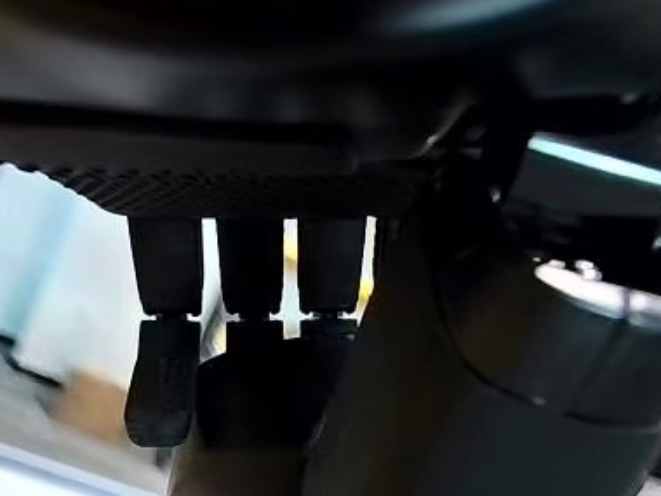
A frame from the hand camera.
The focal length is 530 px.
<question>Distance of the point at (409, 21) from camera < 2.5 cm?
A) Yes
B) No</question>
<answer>B) No</answer>
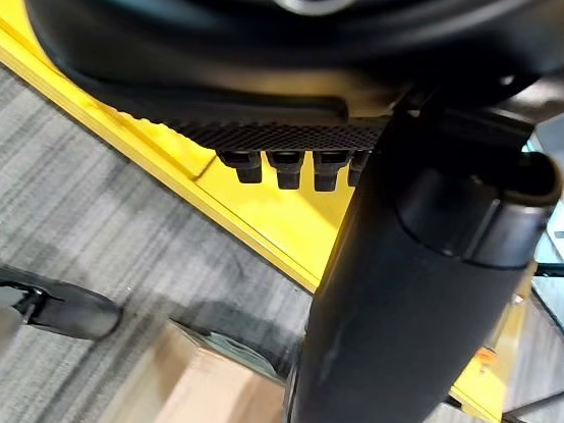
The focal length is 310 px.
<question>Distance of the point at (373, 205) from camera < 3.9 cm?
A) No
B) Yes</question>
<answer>A) No</answer>
